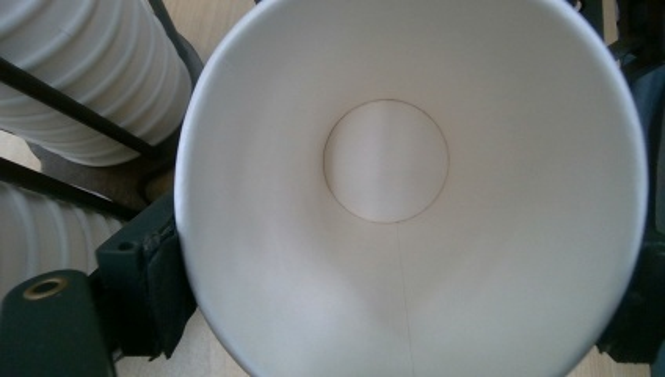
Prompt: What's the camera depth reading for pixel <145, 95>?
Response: 159 mm

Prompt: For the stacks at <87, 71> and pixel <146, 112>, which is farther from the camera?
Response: Pixel <146, 112>

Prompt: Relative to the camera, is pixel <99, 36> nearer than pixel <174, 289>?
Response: No

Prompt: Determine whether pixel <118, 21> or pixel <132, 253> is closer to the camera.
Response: Pixel <132, 253>

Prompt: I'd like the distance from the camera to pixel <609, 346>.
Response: 62 mm

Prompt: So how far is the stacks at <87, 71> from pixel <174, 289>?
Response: 109 mm

